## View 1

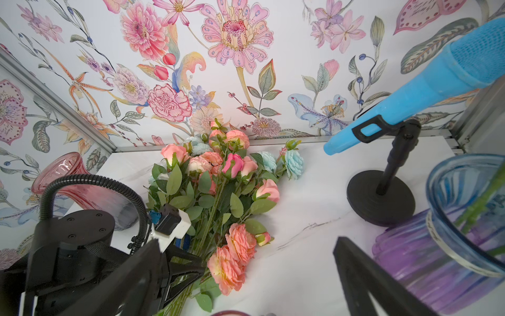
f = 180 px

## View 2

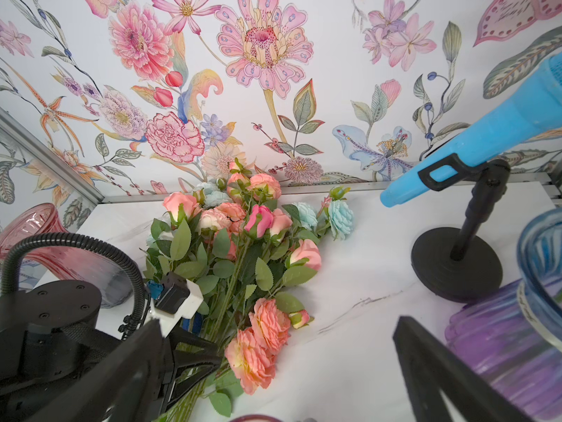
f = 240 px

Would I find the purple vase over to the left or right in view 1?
right
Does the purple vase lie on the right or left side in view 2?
right
